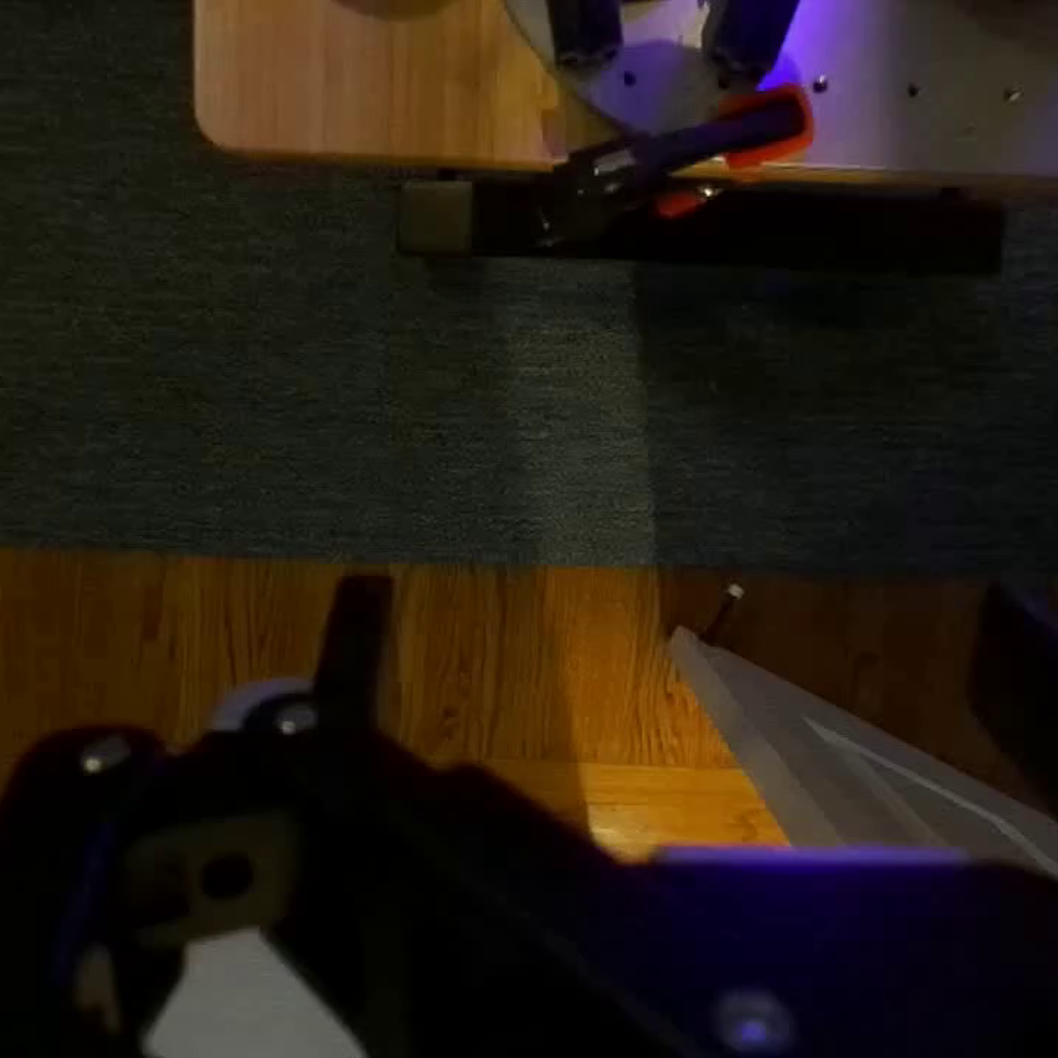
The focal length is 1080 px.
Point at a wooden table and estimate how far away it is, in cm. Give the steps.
Pixel: (382, 88)
Opposite edges: (193, 85), (559, 85)
Size in pixels = 559 - 193 = 366 px
Actual size ≈ 15.9 cm
Depth = focal length · actual size / size in pixels = 1080 · 15.9 / 366 = 46.9 cm
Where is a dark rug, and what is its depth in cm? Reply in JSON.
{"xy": [58, 338], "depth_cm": 131.6}
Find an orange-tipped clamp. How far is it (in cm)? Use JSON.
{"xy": [673, 149], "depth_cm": 43.8}
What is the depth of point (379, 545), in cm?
135.4
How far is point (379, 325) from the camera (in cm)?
131.9
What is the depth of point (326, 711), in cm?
11.8
